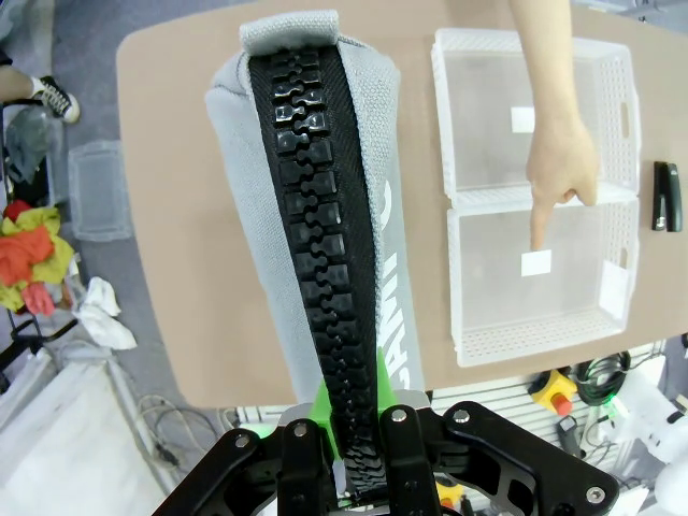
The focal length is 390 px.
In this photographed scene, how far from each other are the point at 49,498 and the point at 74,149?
4.373 ft

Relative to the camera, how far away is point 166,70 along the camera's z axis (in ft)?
1.45

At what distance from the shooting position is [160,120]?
0.46m

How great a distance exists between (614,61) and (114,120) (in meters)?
1.51

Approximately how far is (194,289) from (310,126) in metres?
0.50

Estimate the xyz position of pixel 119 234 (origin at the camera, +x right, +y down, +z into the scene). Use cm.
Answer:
(-88.3, -11.5, 134.8)

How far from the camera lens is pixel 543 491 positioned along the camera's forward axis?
71 millimetres

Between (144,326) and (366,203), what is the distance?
1662mm

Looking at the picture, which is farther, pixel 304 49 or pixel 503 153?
pixel 503 153

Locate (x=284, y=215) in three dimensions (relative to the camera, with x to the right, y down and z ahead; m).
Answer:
(-0.015, -0.012, 0.093)

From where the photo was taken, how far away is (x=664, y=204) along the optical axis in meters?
0.49

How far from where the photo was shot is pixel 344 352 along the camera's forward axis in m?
0.10

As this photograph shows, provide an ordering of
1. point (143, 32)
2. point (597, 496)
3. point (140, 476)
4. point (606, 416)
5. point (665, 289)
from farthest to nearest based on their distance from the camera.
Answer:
point (140, 476)
point (606, 416)
point (665, 289)
point (143, 32)
point (597, 496)

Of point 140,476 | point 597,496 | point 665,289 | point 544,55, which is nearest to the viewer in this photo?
point 597,496

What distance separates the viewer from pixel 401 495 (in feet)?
0.25

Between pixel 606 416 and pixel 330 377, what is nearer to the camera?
pixel 330 377

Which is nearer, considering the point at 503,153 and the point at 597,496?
the point at 597,496

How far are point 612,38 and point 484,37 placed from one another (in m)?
0.27

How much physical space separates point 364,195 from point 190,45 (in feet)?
1.58

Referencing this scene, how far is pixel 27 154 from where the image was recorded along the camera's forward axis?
1.10 m

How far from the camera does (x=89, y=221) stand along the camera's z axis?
52.27 inches

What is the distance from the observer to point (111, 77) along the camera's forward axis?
116.5 centimetres

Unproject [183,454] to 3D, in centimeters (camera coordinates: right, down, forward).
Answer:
(-83.3, 97.1, 171.6)
